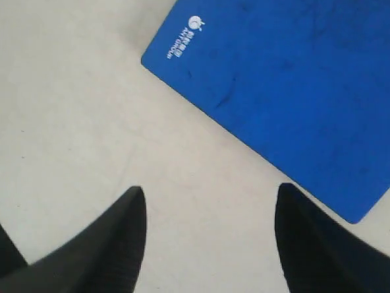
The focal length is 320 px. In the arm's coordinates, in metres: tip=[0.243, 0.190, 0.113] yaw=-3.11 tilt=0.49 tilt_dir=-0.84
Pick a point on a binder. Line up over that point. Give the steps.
Binder: pixel (303, 75)
Going straight down, the gripper lands at: (259, 169)
Offset right in the image ≈ 0.029 m
Offset up in the image ≈ 0.064 m
Image right, in the arm's axes = (cos(yaw), sin(yaw)) = (cos(-3.11), sin(-3.11)) = (-1.000, -0.032)
Image up, in the arm's axes = (-sin(yaw), cos(yaw)) = (0.032, -1.000)
Move = offset right · image right + offset up · image up = 0.029 · (-1.000, -0.032) + 0.064 · (0.032, -1.000) = (-0.027, -0.065) m
Target = tip + move = (0.243, 0.190) + (-0.027, -0.065) = (0.216, 0.125) m
Length of the move = √((-0.027)² + (-0.065)²) = 0.070 m
Lined up before the move (within 0.02 m)? 0.070 ≥ 0.02, so no
